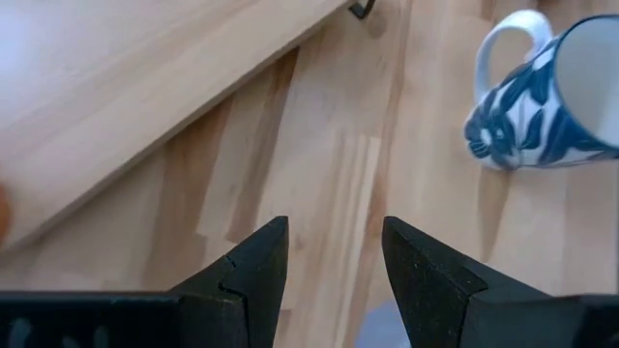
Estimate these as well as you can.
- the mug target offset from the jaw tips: 13.0 cm to the right, 2.1 cm up, 9.1 cm forward
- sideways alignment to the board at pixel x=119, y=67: 14.5 cm to the left
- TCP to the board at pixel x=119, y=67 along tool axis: 13.3 cm
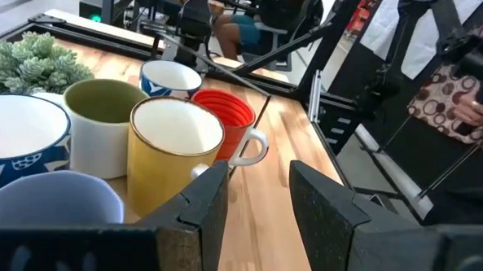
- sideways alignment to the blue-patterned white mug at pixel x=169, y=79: 10.6 cm to the left
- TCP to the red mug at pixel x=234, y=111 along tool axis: 25.6 cm
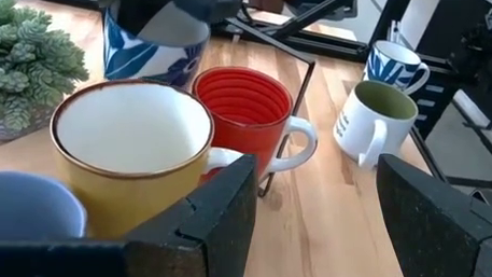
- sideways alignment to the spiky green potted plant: 27.4 cm to the left
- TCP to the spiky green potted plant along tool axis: 22.4 cm
